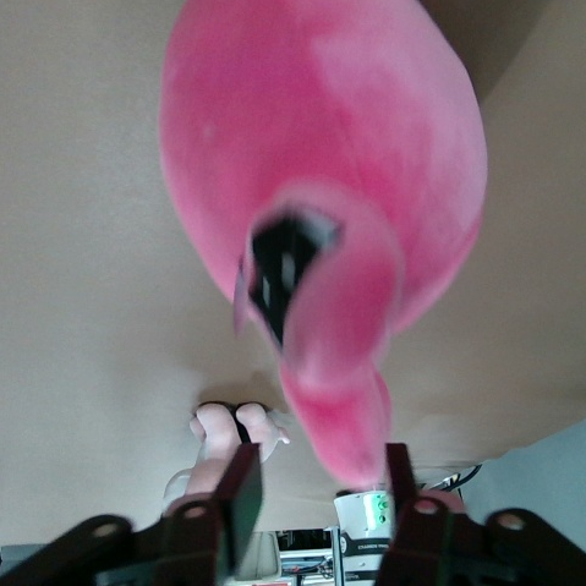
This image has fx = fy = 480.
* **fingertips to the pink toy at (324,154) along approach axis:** 1 cm
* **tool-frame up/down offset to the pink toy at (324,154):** up by 11 cm
